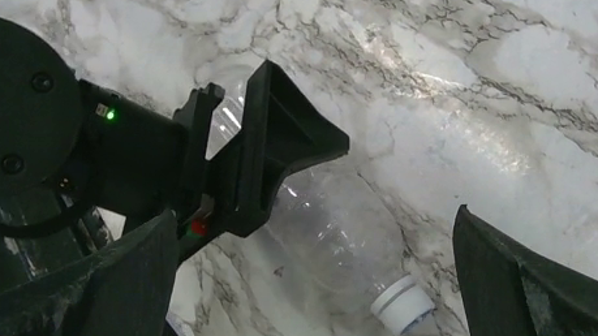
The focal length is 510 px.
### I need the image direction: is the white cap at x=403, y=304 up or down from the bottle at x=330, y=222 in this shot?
down

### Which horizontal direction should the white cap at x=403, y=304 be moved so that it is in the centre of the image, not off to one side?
left

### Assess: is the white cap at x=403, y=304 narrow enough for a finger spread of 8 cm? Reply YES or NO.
YES.

